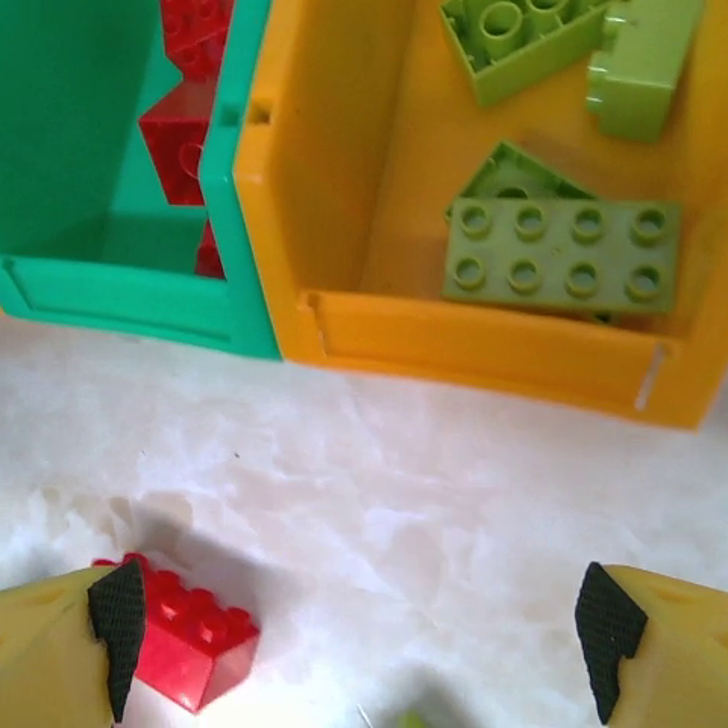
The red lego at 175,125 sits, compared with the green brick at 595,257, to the left in the photo.
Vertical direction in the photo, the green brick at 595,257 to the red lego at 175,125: up.
